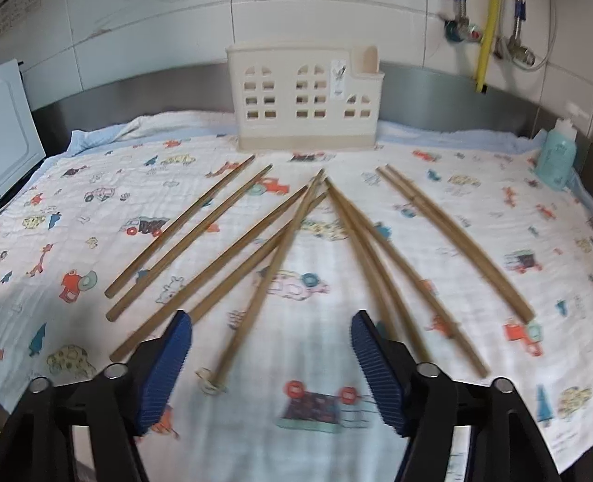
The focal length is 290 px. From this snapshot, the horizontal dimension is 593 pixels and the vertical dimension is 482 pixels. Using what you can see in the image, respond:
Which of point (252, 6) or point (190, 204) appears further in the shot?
point (252, 6)

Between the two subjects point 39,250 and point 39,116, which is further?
point 39,116

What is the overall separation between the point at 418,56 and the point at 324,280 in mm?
448

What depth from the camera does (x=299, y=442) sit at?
123mm

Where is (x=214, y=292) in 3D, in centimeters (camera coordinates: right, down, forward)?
(-5.8, 3.6, 19.4)

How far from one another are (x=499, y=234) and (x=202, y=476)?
324mm

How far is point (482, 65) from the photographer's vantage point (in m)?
0.373

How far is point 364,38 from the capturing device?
1.255ft

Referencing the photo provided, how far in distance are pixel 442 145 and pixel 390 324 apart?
14.22 inches

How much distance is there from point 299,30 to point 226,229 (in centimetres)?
36.6

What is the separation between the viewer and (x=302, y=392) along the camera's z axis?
0.145 metres

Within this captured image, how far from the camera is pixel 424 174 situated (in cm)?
33.0

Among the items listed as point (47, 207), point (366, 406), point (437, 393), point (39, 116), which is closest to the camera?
point (437, 393)

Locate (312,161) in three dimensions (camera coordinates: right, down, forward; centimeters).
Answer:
(2.0, -9.7, 34.0)

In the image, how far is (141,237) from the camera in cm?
23.8

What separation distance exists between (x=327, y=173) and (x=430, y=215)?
0.406ft

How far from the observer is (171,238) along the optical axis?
0.237 m

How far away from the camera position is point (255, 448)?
11.9 cm

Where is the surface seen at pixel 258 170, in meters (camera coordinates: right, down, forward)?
(-0.044, -0.082, 0.324)

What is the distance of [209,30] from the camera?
365mm

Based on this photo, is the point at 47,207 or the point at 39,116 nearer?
the point at 47,207

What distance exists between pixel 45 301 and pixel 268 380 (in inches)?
8.14

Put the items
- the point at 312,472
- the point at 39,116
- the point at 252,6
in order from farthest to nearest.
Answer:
the point at 39,116, the point at 252,6, the point at 312,472
